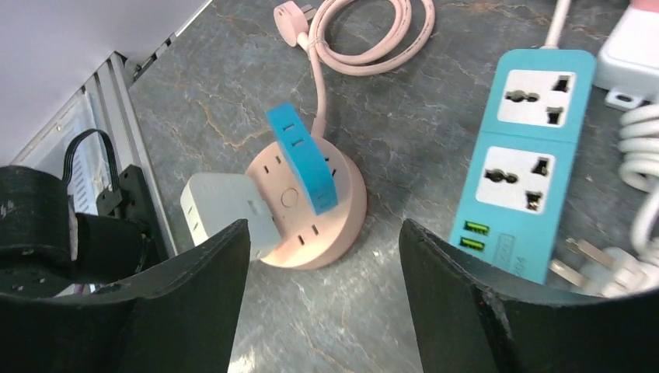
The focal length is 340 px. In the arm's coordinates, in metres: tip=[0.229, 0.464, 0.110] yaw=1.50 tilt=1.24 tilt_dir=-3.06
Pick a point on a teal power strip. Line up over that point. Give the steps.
Teal power strip: pixel (504, 231)
Spot straight below the gripper: (384, 252)
Error right in the image ≈ 0.076 m
Error up in the image ≈ 0.002 m
Image right, in the arm's axes = (cos(yaw), sin(yaw)) = (cos(1.50), sin(1.50)) = (0.071, 0.997)
Image up, in the arm's axes = (-sin(yaw), cos(yaw)) = (-0.997, 0.071)
Move = error right × image right + error up × image up = 0.076 × (0.071, 0.997) + 0.002 × (-0.997, 0.071) = (0.003, 0.076) m
New position = tip + move = (0.229, 0.464) + (0.003, 0.076) = (0.232, 0.540) m
Length of the move = √(0.003² + 0.076²) = 0.076 m
Lined up already (within 0.02 m)? 0.076 ≥ 0.02, so no
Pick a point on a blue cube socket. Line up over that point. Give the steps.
Blue cube socket: pixel (303, 155)
Spot straight below the gripper: (384, 252)
Error right in the image ≈ -0.020 m
Error up in the image ≈ 0.044 m
Image right, in the arm's axes = (cos(yaw), sin(yaw)) = (cos(1.50), sin(1.50)) = (0.071, 0.997)
Image up, in the arm's axes = (-sin(yaw), cos(yaw)) = (-0.997, 0.071)
Move = error right × image right + error up × image up = -0.020 × (0.071, 0.997) + 0.044 × (-0.997, 0.071) = (-0.045, -0.017) m
New position = tip + move = (0.229, 0.464) + (-0.045, -0.017) = (0.184, 0.447) m
Length of the move = √((-0.045)² + (-0.017)²) = 0.048 m
Lined up already (within 0.02 m)? 0.048 ≥ 0.02, so no
